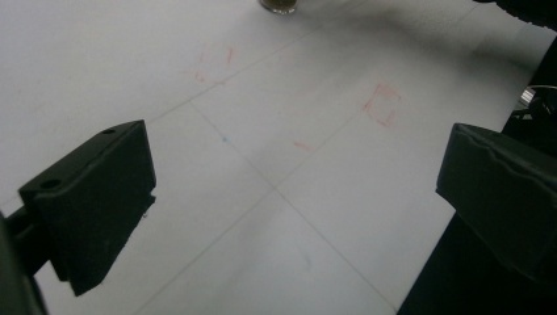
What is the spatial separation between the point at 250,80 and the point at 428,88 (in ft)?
0.593

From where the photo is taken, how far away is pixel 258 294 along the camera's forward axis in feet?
0.532

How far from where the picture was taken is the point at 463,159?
3.10 inches

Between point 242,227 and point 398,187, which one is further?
point 398,187

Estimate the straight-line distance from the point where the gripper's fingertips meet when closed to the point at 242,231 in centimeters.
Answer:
9.0

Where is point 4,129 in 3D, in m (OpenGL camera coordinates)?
(-0.168, 0.017, -0.173)

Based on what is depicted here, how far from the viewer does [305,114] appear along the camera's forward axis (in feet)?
0.761

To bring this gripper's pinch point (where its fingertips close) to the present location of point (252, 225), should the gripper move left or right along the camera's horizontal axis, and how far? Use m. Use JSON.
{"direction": "left", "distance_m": 0.021}

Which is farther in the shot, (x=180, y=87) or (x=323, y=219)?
(x=180, y=87)

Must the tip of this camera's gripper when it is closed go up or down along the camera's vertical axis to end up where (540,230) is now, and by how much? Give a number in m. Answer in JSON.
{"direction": "down", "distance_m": 0.020}

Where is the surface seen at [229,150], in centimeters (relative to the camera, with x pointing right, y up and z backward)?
(-3.5, 0.5, -20.2)

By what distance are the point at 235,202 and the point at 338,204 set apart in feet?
0.235

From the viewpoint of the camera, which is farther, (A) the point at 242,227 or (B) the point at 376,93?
(B) the point at 376,93

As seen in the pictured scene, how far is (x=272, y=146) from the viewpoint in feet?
0.692

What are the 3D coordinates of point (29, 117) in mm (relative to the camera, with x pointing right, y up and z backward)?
(-159, 26, -180)

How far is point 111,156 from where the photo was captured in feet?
0.224

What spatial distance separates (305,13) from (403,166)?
0.186 metres

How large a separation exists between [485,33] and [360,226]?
13.41 inches

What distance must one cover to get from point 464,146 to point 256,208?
0.431 feet

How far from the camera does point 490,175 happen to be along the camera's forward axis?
7.1cm

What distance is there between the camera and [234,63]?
0.241 meters

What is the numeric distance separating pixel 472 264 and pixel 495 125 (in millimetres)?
157

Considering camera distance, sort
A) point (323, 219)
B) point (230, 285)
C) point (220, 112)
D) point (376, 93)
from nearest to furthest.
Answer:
point (230, 285)
point (323, 219)
point (220, 112)
point (376, 93)

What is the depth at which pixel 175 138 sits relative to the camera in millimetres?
196

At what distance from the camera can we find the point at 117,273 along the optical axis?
0.151 meters

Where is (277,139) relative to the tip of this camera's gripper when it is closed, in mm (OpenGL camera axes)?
(-5, 9, -107)

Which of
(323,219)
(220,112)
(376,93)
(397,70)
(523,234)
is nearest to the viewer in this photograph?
(523,234)
